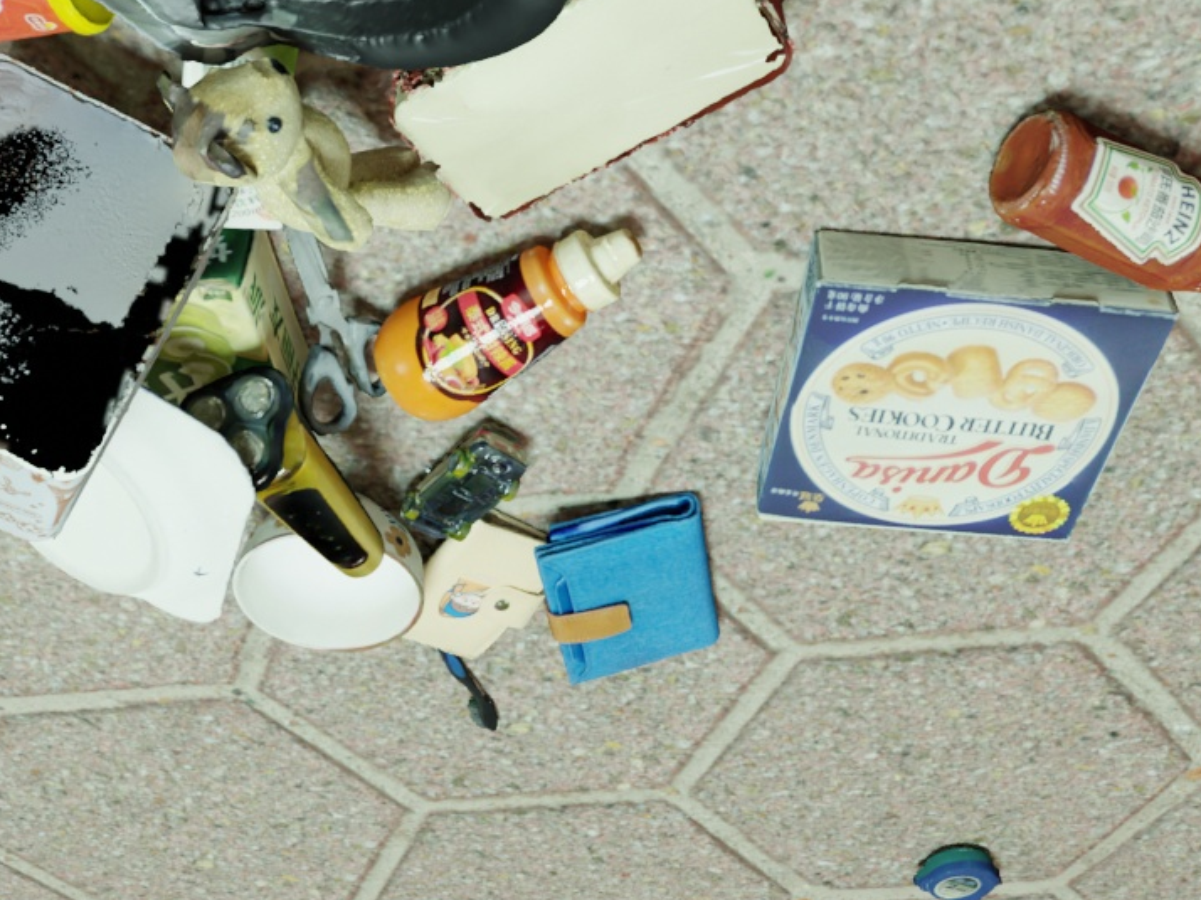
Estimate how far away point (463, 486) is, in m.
0.885
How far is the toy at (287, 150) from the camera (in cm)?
66.7
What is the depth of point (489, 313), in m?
0.763
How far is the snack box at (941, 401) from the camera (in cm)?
82.9
